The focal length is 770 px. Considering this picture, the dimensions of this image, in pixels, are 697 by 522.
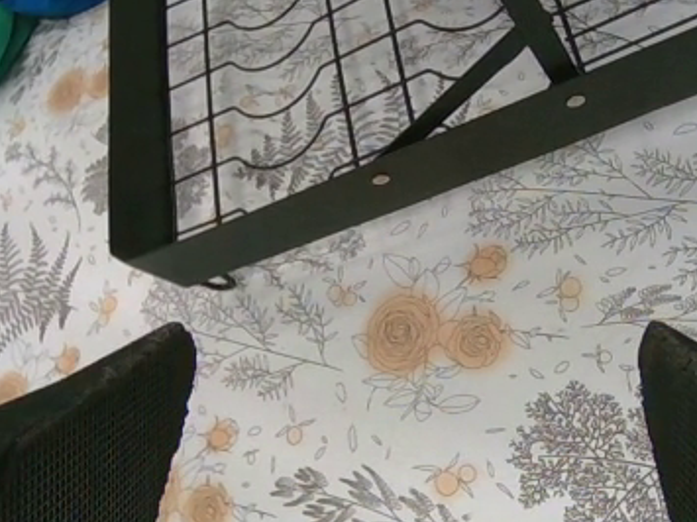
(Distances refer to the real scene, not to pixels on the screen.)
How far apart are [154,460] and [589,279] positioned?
261mm

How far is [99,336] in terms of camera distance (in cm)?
50.2

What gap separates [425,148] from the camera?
33.8 centimetres

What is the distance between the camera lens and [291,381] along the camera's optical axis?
1.361ft

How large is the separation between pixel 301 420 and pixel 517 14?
232 millimetres

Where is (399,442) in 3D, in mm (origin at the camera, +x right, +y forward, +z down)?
(25, 372, 87)

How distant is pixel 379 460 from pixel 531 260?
121mm

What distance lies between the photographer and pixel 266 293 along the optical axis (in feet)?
1.455

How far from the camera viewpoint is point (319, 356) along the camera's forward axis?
41.1 cm

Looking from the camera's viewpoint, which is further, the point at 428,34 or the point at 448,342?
the point at 428,34

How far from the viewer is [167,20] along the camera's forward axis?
0.543m

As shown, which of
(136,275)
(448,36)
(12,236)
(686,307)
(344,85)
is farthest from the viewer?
(12,236)

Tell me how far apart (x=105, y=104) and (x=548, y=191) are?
0.353 m

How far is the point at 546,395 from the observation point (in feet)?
1.120

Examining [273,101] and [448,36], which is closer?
[448,36]

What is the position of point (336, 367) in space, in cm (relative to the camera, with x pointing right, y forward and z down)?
(-0.5, 40.3, 5.5)

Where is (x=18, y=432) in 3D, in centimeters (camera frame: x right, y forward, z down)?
(-3.8, 9.4, 2.0)

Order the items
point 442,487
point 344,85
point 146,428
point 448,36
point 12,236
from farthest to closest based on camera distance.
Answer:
point 12,236 > point 344,85 > point 448,36 > point 442,487 > point 146,428

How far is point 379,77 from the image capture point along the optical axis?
0.450 m

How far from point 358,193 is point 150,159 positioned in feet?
0.522

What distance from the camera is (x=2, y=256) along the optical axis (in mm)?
580

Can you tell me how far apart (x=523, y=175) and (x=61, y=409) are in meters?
0.313

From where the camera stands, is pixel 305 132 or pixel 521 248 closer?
pixel 521 248
